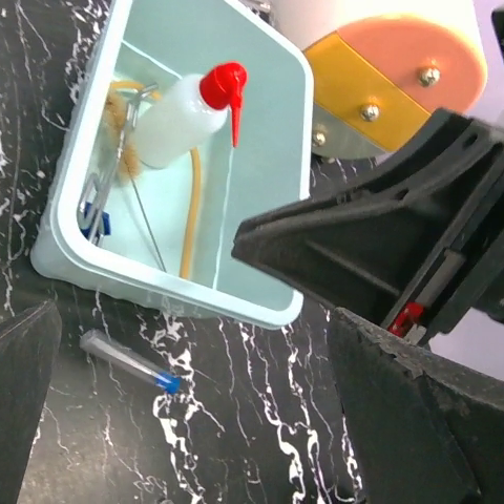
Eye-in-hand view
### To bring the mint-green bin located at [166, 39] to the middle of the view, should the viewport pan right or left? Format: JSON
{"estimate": "left"}

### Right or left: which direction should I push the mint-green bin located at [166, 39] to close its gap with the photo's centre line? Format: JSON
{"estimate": "right"}

